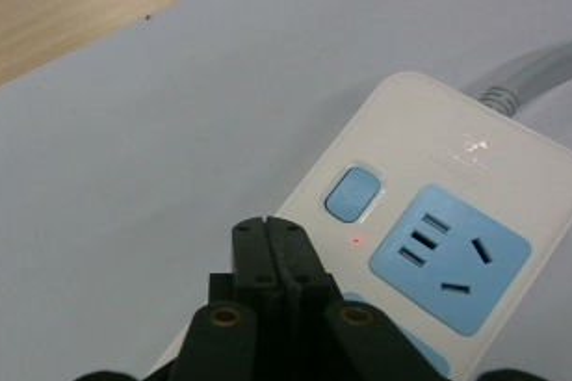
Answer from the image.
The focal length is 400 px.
Report the depth value at the blue rocker switch @ 351,194. In inches, please. Reply in plain English.
Answer:
That's 5.0 inches.
Report the depth value at the small red indicator light @ 355,240. In inches, please. Reply in plain English.
Answer:
That's 4.8 inches.
How long is it, the blue rocker switch @ 351,194? In inches, please. Reply in plain English.
Answer:
Somewhere around 0.7 inches.
In the real world, how wide is the blue rocker switch @ 351,194? In inches, please. Reply in plain English.
Answer:
0.4 inches or so.
